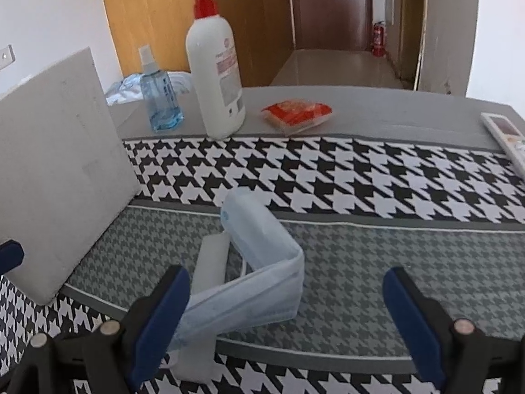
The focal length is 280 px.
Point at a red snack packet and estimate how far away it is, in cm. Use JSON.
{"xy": [297, 113], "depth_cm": 31.6}
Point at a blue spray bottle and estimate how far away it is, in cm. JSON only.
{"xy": [159, 97], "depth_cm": 34.3}
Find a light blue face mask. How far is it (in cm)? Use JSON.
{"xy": [260, 255], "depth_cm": 17.5}
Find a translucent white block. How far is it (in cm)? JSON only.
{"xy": [210, 262], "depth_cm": 18.7}
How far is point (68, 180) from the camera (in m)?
0.184
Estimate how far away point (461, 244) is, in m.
0.190
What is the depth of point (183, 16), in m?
1.121
